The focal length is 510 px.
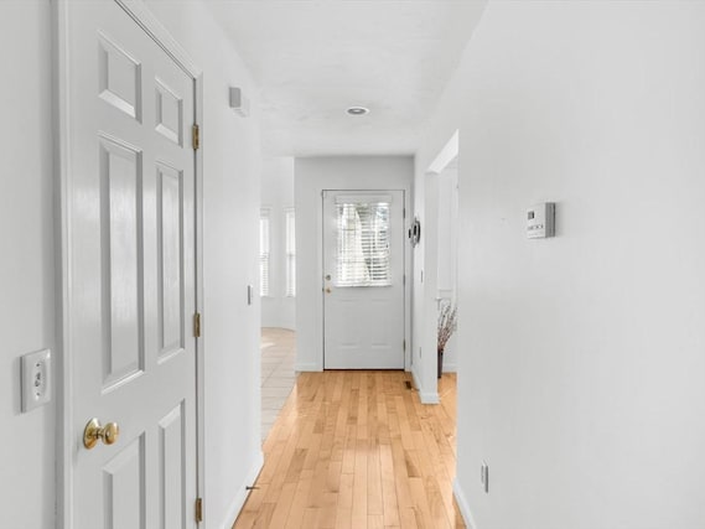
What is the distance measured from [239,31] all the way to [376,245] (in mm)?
3683

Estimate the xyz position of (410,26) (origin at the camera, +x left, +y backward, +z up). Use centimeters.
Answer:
(-27, -237, 112)

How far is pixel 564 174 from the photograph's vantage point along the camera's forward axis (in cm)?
133

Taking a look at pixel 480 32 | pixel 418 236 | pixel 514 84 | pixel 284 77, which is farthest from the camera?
pixel 418 236

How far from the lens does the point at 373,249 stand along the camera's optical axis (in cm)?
591

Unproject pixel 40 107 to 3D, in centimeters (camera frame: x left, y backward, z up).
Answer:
(65, -106, 33)

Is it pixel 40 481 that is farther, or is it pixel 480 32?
pixel 480 32

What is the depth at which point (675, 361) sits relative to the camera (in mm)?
845

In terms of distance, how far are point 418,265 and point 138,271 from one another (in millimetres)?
3873

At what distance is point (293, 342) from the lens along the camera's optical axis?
8105 mm

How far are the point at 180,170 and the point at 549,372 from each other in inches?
56.6

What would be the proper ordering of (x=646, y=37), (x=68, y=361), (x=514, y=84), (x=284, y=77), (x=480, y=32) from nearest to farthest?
(x=646, y=37) → (x=68, y=361) → (x=514, y=84) → (x=480, y=32) → (x=284, y=77)

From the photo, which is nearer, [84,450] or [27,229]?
[27,229]

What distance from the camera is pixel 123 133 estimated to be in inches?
56.2

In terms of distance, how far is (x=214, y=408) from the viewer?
91.5 inches

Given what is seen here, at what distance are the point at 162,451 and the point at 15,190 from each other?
1.08 metres

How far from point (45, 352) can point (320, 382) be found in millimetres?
4520

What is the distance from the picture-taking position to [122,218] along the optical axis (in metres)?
1.42

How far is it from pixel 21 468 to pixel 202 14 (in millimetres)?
1847

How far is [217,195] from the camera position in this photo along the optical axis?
2.36m

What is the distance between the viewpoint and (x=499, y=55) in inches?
78.9

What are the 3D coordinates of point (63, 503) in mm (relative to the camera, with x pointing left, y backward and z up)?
(629, -1117, -522)

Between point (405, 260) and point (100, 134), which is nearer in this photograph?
point (100, 134)
